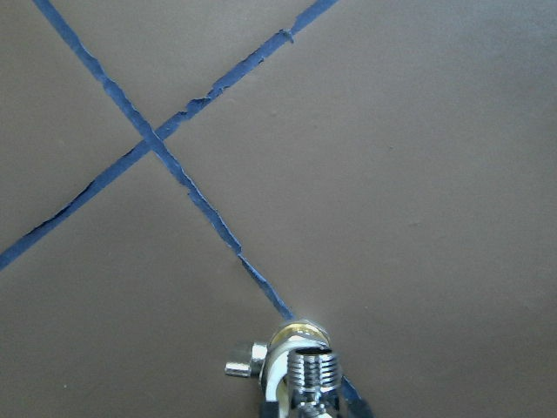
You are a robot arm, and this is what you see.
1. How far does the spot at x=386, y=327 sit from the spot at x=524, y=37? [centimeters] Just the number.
23.1
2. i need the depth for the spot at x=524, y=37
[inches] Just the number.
11.5
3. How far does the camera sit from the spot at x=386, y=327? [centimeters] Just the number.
27.8
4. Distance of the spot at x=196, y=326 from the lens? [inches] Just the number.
11.2
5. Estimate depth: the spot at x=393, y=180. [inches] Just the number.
11.3
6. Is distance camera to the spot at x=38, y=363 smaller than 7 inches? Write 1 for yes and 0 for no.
0
